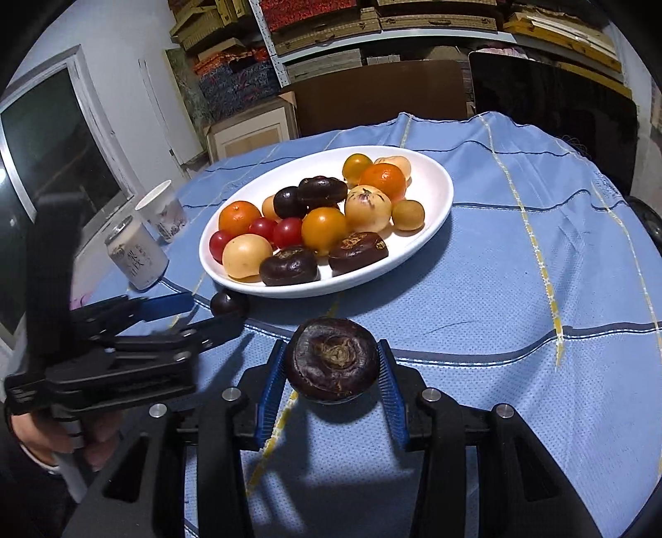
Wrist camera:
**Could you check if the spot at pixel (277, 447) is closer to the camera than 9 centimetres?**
No.

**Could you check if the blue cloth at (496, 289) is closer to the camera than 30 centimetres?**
Yes.

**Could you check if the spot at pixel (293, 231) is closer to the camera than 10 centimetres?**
No.

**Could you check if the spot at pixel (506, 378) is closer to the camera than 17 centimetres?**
Yes.

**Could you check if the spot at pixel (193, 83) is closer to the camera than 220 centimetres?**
Yes.

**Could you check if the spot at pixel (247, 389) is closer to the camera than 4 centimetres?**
No.

